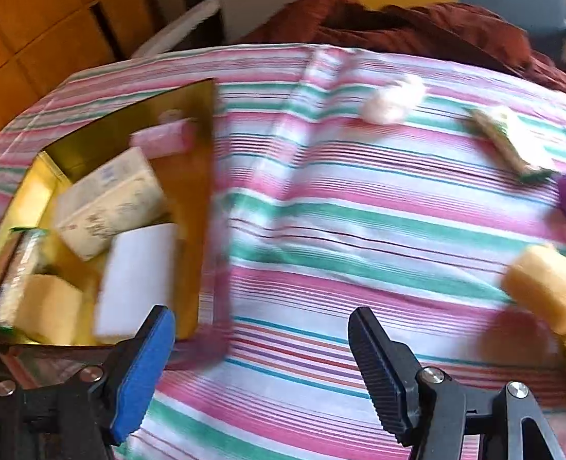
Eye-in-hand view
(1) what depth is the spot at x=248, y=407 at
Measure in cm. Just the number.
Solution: 16.9
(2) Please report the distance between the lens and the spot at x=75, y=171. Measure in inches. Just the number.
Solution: 14.2
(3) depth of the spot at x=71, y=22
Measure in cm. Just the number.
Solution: 77.0
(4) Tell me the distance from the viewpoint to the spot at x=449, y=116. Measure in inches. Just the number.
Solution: 11.5
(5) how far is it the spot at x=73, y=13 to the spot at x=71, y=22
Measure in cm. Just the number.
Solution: 3.8
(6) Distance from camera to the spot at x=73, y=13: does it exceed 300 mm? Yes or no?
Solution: yes
